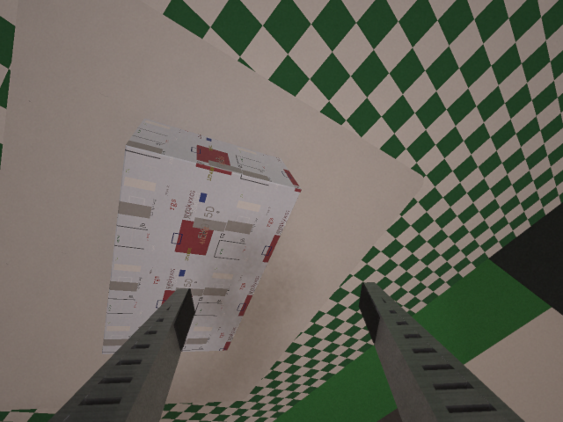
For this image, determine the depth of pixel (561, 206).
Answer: 1149 millimeters.
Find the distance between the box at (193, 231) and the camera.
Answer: 197 millimeters.
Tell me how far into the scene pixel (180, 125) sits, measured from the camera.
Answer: 216 millimeters.
